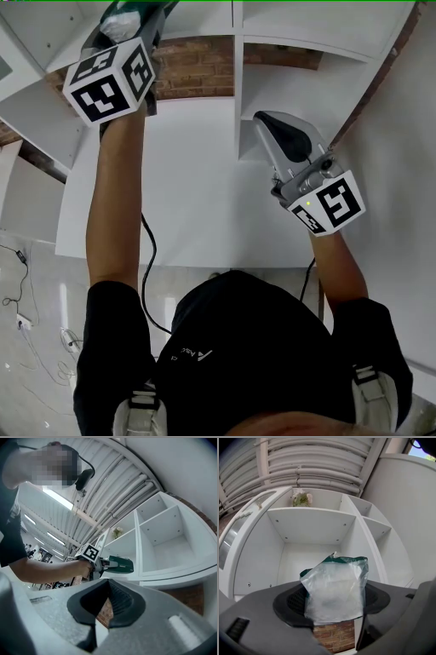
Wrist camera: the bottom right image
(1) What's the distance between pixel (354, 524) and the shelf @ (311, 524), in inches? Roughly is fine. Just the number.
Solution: 9
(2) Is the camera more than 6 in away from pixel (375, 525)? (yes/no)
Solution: Yes
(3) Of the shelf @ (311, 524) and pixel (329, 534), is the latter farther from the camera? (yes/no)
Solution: Yes
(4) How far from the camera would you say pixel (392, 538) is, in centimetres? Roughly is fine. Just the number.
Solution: 31
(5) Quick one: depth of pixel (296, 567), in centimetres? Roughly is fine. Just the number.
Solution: 38
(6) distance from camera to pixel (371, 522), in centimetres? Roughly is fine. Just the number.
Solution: 31
